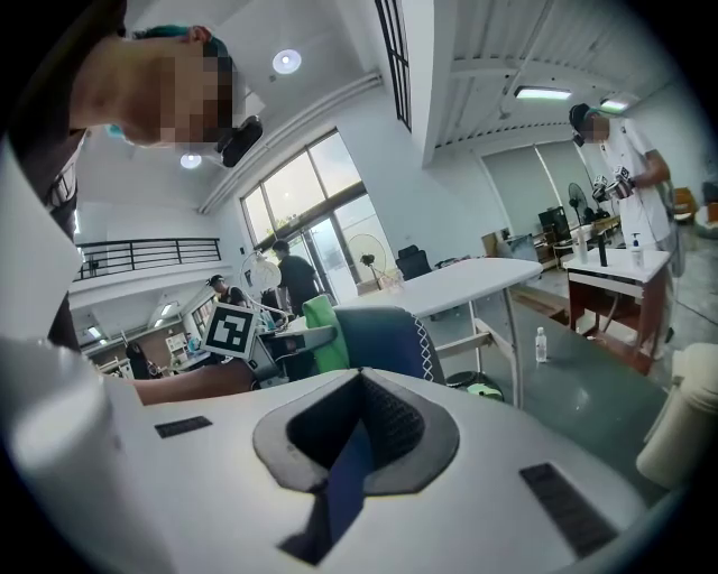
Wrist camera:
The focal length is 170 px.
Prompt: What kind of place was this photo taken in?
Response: It was taken indoors, in a large white-walled workspace with a high ceiling.

Prompt: Need depth of the spot at pixel (303, 200) from the camera.
Response: About 3.82 meters

Prompt: Roughly how far is the spot at pixel (296, 244) from the spot at pixel (469, 147) in the actual scene?
Response: About 4.45 meters

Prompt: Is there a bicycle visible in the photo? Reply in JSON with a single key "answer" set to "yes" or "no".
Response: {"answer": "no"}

Prompt: distance from the spot at pixel (303, 200) to the cloth at (319, 321)?
Response: About 4.36 meters

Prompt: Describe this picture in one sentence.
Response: A fisheye view shows a bright, high-ceilinged room where several people stand around tables, with a massage-style table with a face opening in the foreground and a black-and-white square marker to its left.

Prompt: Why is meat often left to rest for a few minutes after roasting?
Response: Resting helps the meat keep its juices when it is cut.

